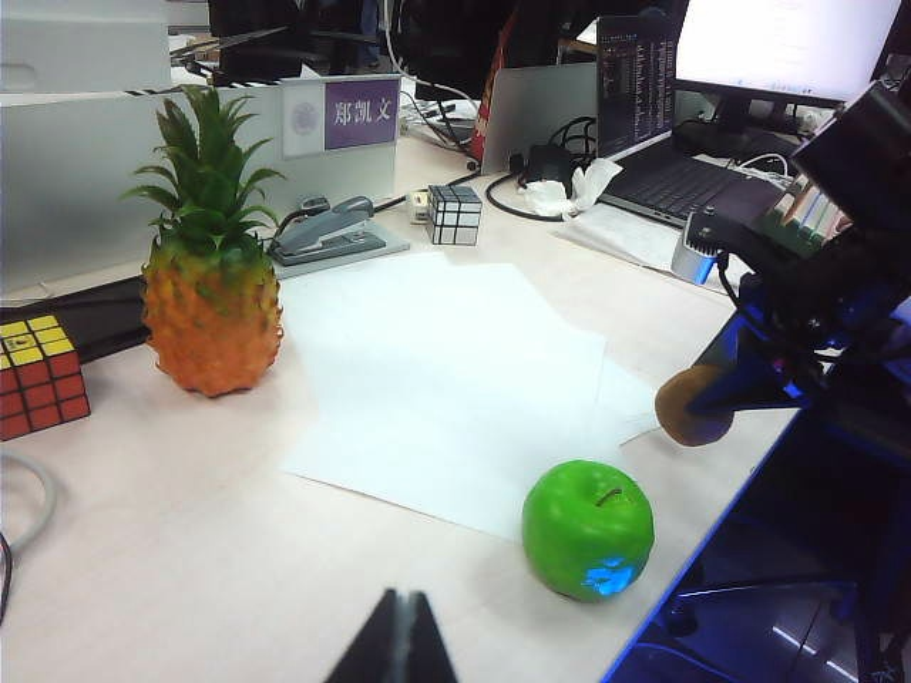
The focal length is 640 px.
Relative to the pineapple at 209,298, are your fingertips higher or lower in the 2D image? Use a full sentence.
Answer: In the 2D image, the fingertips appear lower than the pineapple at 209,298.
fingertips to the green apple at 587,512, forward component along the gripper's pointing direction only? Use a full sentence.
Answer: Moving straight along its axis, the tool tip reaches the level of the green apple at 587,512 after 21.3 centimetres.
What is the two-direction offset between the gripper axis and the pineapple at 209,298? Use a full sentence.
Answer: The alignment correction needed for the pineapple at 209,298 in the tool frame is 17.8 centimetres to the left and 11.7 centimetres down.
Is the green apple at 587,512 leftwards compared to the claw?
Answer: No
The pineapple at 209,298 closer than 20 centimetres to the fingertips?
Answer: No
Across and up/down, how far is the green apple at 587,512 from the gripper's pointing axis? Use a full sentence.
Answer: The alignment correction needed for the green apple at 587,512 in the gripper's frame is 7.5 centimetres to the right and 18.5 centimetres down.
